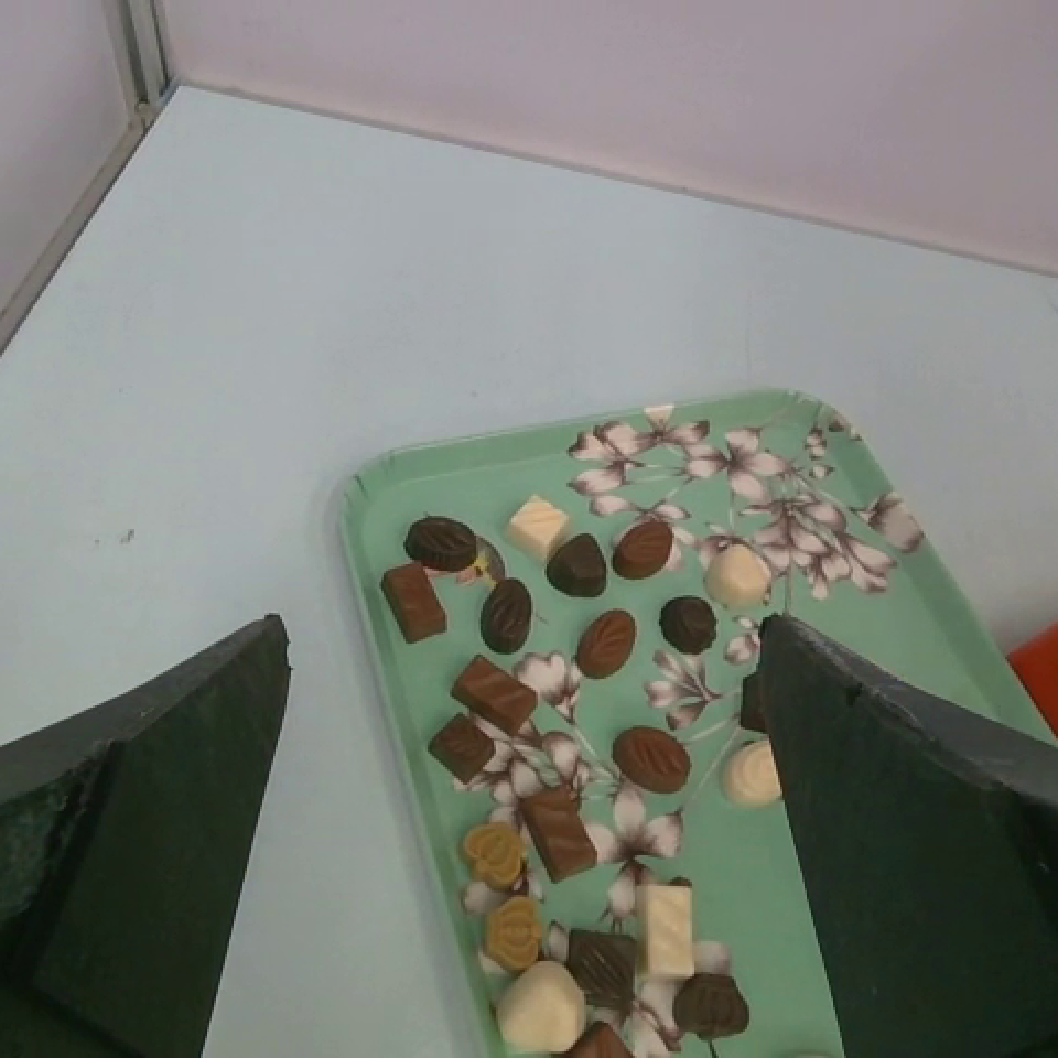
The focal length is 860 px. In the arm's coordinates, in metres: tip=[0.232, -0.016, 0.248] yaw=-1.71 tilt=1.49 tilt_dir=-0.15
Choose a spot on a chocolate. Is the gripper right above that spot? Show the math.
Chocolate: at (483, 688)
Going straight down, the gripper lands at: (440, 908)
Error right in the image: about 0.014 m
Error up in the image: about 0.092 m
Image right, in the arm's axes = (cos(yaw), sin(yaw)) = (cos(-1.71), sin(-1.71)) = (-0.139, -0.990)
Image up, in the arm's axes = (-sin(yaw), cos(yaw)) = (0.990, -0.139)
Move = error right * image right + error up * image up = 0.014 * (-0.139, -0.990) + 0.092 * (0.990, -0.139) = (0.089, -0.027) m
New position = tip + move = (0.232, -0.016) + (0.089, -0.027) = (0.321, -0.043) m
Length of the move = sqrt(0.089^2 + (-0.027)^2) = 0.093 m
Lined up (within 0.02 m)? 0.093 >= 0.02, so no
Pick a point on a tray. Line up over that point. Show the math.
Tray: at (772, 463)
Going straight down, the gripper lands at: (440, 908)
Error right in the image: about 0.181 m
Error up in the image: about 0.250 m
Image right, in the arm's axes = (cos(yaw), sin(yaw)) = (cos(-1.71), sin(-1.71)) = (-0.139, -0.990)
Image up, in the arm's axes = (-sin(yaw), cos(yaw)) = (0.990, -0.139)
Move = error right * image right + error up * image up = 0.181 * (-0.139, -0.990) + 0.250 * (0.990, -0.139) = (0.222, -0.214) m
New position = tip + move = (0.232, -0.016) + (0.222, -0.214) = (0.454, -0.230) m
Length of the move = sqrt(0.222^2 + (-0.214)^2) = 0.308 m
Lined up before moving (within 0.02 m)? 0.308 >= 0.02, so no
